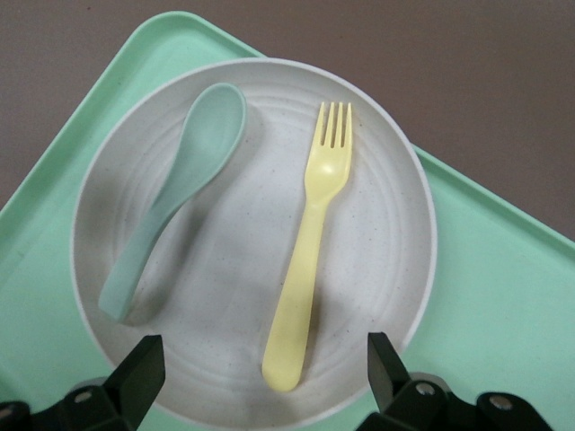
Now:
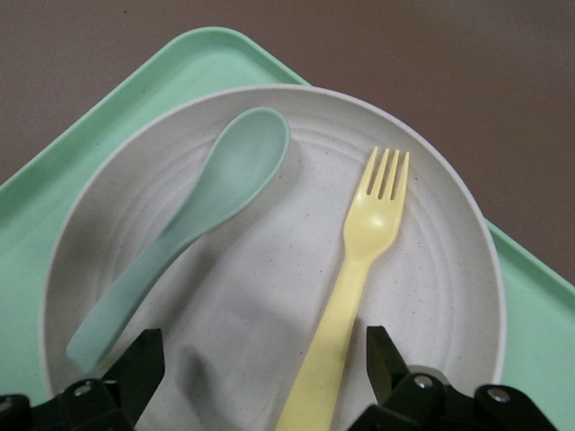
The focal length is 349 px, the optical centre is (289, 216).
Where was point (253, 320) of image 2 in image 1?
[240, 263]
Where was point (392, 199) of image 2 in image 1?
[342, 147]
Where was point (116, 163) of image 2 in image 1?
[106, 152]
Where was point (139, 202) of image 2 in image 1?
[133, 181]
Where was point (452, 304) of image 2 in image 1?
[400, 228]
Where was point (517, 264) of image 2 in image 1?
[456, 187]
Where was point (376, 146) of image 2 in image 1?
[323, 102]
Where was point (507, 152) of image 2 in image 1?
[446, 87]
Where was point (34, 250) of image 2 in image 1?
[58, 233]
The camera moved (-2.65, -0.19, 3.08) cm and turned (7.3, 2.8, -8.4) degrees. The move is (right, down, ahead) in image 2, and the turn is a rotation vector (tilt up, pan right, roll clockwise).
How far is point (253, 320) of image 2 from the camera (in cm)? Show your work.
Match in image 1: (240, 263)
Lens distortion: small
With the camera's turn undone = (240, 263) rotated by (-7.3, -2.8, 8.4) degrees = (211, 300)
Shift in x = 211 − 253 = -42 px
Pixels from centre = 211 − 289 = -78 px
Depth = (focal length × move right − pixels from centre × move ahead) ÷ shift = (349 × (-2.65) − (-78) × 3.08) ÷ (-42) = (-924.85 − (-240.24)) ÷ (-42) = -684.61 ÷ (-42) = 16.3 cm
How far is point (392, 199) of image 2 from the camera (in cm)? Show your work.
Match in image 1: (342, 147)
Lens distortion: small
With the camera's turn undone = (342, 147) rotated by (-7.3, -2.8, 8.4) degrees = (330, 199)
Shift in x = 330 − 392 = -62 px
Pixels from centre = 330 − 289 = 41 px
Depth = (focal length × move right − pixels from centre × move ahead) ÷ shift = (349 × (-2.65) − 41 × 3.08) ÷ (-62) = (-924.85 − 126.28) ÷ (-62) = -1051.13 ÷ (-62) = 17.0 cm
